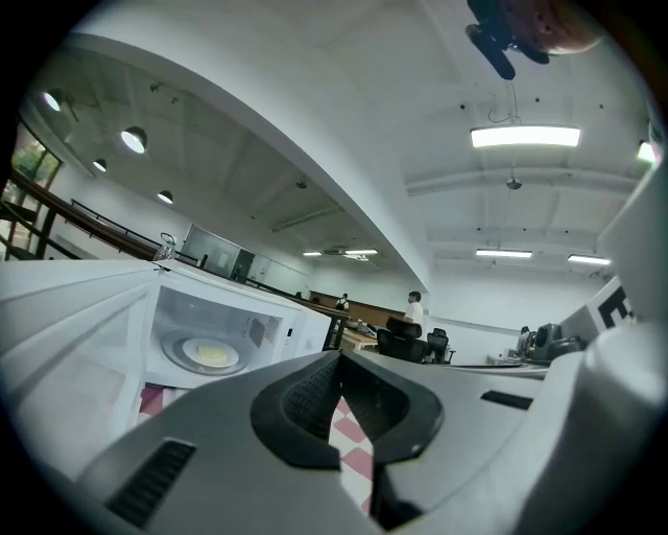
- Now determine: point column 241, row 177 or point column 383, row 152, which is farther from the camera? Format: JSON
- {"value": "point column 241, row 177"}
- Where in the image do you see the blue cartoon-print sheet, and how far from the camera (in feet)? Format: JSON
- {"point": null, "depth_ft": null}
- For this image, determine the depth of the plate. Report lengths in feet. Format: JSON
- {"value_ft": 1}
